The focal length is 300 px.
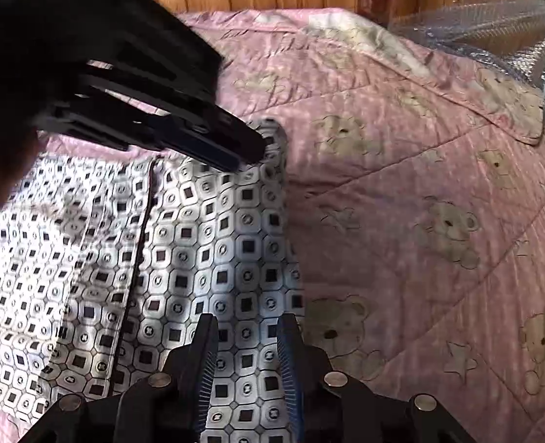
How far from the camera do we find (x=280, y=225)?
0.555 feet

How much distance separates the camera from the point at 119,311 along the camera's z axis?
16.6 cm

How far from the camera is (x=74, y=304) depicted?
16.6 cm

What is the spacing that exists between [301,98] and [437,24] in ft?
1.313

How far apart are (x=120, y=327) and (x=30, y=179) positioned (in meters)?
0.209

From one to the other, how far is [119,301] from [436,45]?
66.8 cm

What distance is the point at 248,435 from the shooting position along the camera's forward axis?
0.407 feet

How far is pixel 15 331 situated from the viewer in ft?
0.499

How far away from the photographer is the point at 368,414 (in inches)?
2.42

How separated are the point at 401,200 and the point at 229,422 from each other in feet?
0.691

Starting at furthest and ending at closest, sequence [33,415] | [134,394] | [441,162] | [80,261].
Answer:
[441,162] > [80,261] > [33,415] > [134,394]

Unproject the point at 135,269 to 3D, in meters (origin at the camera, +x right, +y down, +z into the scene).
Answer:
(-0.091, 0.031, 0.184)

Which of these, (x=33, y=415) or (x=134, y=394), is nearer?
(x=134, y=394)

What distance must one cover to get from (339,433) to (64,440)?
2.67 inches

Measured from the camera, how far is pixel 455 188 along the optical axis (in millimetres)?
251

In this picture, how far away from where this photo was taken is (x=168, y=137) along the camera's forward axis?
14.5 cm

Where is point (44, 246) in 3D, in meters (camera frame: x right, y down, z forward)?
(-0.187, 0.017, 0.196)

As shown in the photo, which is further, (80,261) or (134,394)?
(80,261)

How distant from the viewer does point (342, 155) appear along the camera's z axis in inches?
10.66

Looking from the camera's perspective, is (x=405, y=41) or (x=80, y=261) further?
(x=405, y=41)

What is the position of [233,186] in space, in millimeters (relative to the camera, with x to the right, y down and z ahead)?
(-23, -22, 181)

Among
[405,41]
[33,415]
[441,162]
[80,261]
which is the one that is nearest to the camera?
[33,415]

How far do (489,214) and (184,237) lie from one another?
0.877 ft
